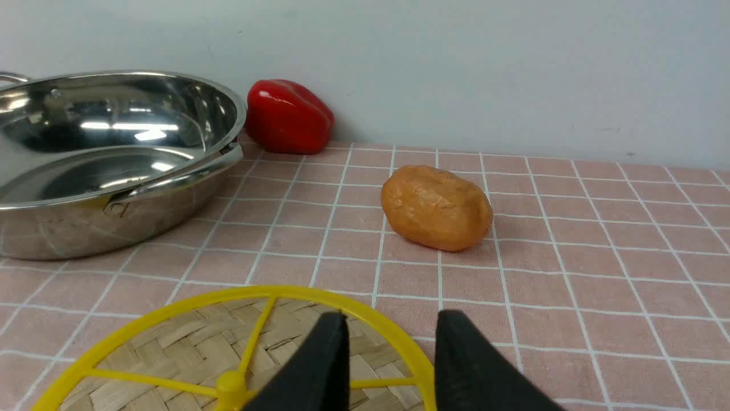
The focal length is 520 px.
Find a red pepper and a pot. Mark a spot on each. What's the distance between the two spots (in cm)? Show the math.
Red pepper: pixel (290, 119), depth ~ 49.7 cm
Pot: pixel (120, 147), depth ~ 52.3 cm
Offset across the image ~ 17.6 cm
Depth offset = 52.3 - 49.7 = 2.6 cm
Total distance = sqrt(offset across the image**2 + depth offset**2) = sqrt(17.6**2 + 2.6**2) = 17.8 cm
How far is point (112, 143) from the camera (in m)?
0.523
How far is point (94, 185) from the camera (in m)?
0.481
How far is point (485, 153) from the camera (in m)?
0.543
